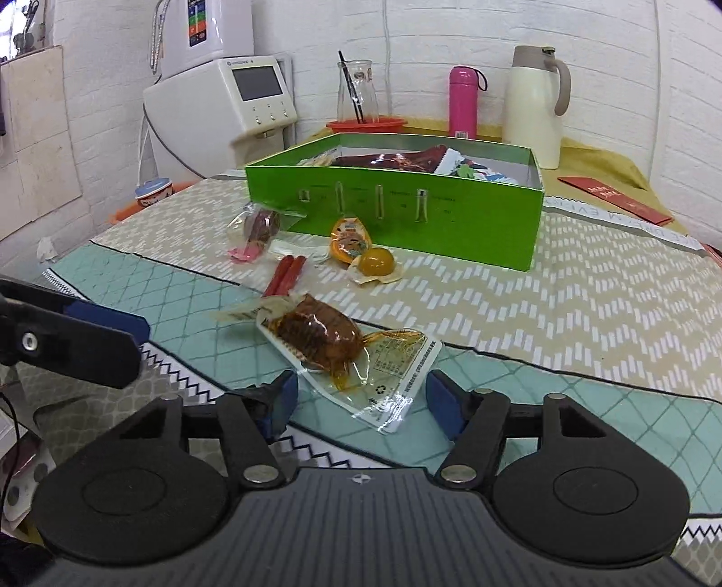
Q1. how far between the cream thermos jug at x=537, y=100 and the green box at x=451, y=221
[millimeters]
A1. Approximately 494 mm

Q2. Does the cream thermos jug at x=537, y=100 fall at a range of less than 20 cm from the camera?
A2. No

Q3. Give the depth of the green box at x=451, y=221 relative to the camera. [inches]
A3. Approximately 10.2 in

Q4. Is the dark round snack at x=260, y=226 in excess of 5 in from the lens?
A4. Yes

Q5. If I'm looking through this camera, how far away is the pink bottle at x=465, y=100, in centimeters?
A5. Approximately 61.9 cm

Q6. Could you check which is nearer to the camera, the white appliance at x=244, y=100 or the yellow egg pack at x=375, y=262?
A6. The yellow egg pack

